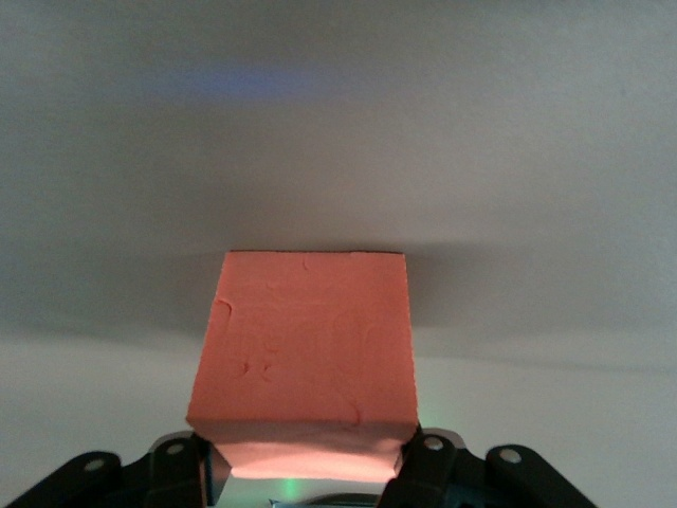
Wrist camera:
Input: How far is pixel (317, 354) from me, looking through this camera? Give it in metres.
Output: 0.11 metres.
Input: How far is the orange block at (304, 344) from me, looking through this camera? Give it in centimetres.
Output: 12 centimetres.
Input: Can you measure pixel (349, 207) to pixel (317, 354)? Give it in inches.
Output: 2 inches.
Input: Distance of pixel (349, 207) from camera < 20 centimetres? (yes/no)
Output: Yes.
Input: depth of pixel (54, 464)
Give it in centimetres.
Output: 35 centimetres.
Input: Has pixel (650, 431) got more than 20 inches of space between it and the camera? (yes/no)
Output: No.
